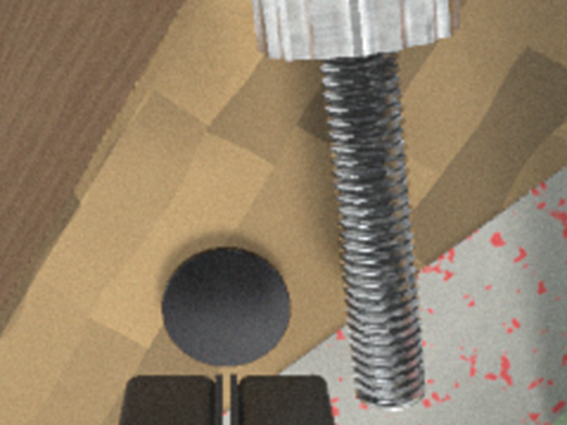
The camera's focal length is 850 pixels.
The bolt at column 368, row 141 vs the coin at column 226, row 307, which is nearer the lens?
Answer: The bolt.
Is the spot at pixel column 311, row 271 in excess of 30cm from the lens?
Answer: No.
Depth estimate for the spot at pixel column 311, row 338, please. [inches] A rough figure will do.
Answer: About 6in.
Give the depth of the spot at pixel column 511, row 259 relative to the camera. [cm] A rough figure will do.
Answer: About 15cm.
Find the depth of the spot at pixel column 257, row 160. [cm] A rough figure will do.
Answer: About 14cm.
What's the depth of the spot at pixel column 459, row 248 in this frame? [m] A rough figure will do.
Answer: About 0.15m.
